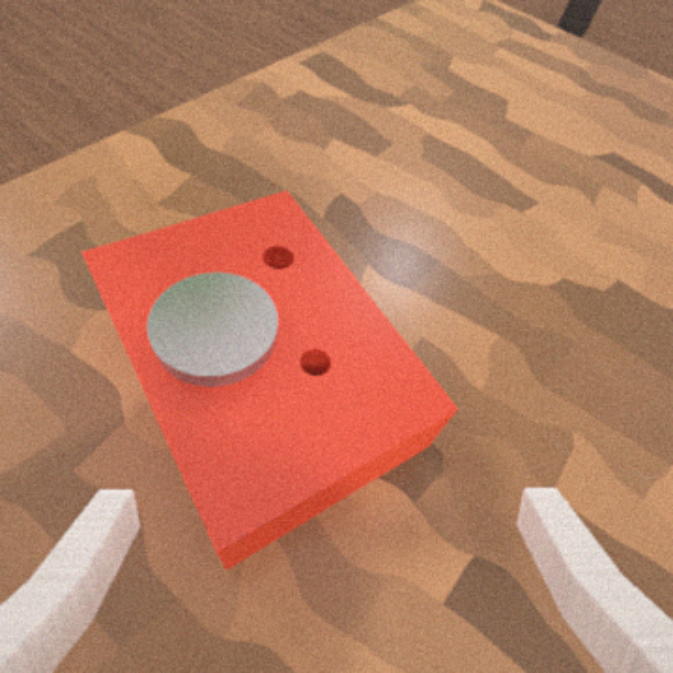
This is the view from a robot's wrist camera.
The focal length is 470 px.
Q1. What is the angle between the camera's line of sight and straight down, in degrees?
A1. 34

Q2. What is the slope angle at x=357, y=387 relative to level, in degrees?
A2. 0

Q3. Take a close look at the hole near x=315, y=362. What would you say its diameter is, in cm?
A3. 1.2

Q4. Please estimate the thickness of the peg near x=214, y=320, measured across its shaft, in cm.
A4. 4.7

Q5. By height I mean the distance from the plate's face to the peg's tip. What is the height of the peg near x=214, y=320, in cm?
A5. 0.8

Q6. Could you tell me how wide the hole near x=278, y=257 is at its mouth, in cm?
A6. 1.4

